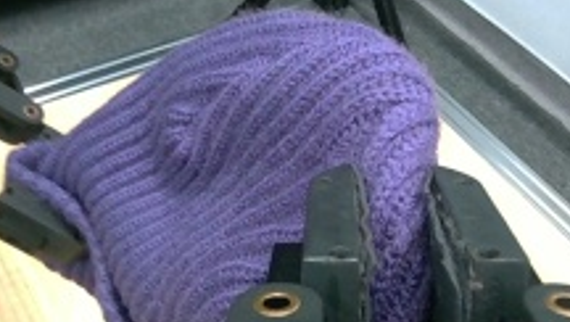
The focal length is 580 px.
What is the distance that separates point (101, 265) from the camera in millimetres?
195

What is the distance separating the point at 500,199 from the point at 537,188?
5.7cm

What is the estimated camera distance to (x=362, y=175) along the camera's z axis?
106 millimetres

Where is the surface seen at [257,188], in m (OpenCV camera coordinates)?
(-0.006, 0.007, 0.139)

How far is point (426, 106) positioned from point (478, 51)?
5.104 ft

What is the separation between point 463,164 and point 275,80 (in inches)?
15.64

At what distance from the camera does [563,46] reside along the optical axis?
4.529 feet

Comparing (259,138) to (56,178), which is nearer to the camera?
(259,138)

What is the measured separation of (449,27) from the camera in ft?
5.353

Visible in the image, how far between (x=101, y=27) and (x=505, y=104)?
1.058 meters

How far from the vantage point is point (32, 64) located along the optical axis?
1413 mm

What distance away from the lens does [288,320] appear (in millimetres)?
66

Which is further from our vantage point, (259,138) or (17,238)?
(17,238)

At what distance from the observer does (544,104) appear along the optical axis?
144.1 centimetres

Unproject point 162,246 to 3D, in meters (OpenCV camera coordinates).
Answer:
(-0.034, 0.024, 0.164)

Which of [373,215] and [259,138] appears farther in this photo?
[259,138]

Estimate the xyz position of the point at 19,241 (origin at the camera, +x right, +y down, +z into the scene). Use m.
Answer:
(-0.094, 0.029, 0.213)

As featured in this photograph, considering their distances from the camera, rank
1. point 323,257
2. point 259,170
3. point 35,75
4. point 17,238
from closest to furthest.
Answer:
point 323,257 → point 259,170 → point 17,238 → point 35,75

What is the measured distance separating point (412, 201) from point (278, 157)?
4.3cm

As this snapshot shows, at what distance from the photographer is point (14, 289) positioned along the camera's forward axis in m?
0.398

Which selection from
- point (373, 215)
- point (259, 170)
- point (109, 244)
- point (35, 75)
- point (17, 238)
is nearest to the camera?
point (373, 215)

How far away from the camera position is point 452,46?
5.191 ft

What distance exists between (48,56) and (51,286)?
116.9 cm
